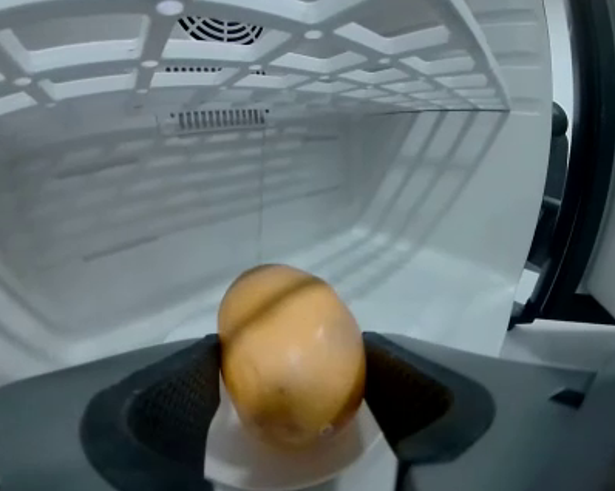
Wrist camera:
How far is the open white fridge at (x=257, y=193) from me, looking through this camera, in millimeters? 205 mm
Guess how far the spot at pixel (x=353, y=212) is from the lens. (Unit: millimeters) 304 mm
Tell me the distance between the open white fridge at (x=257, y=193) and the spot at pixel (x=390, y=366). (Unit: millimeters) 175 mm
How far into the scene is the spot at pixel (x=243, y=70), counting from the camera, in millimeters? 68 mm
I'm wondering how far the spot at pixel (x=218, y=358) is from the spot at pixel (x=353, y=212). (Unit: millimeters) 254 mm
How distant is the spot at pixel (x=238, y=93) from the spot at pixel (x=135, y=392), in millimeters? 129 mm
